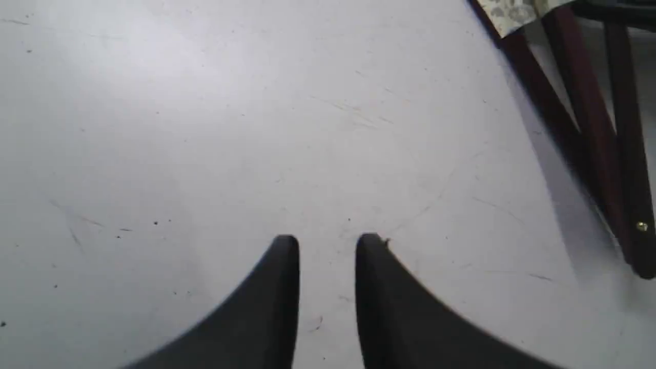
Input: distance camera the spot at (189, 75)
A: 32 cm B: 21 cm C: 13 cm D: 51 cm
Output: B
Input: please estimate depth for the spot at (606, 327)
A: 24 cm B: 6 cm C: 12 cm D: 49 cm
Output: A
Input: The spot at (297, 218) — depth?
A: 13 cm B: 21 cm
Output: B
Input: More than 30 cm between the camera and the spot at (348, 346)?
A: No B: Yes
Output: A
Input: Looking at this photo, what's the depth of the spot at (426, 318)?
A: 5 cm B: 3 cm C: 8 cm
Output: C
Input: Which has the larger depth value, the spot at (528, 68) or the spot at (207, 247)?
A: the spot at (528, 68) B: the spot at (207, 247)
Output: A
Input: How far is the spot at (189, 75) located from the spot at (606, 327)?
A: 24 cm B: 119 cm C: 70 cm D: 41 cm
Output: A
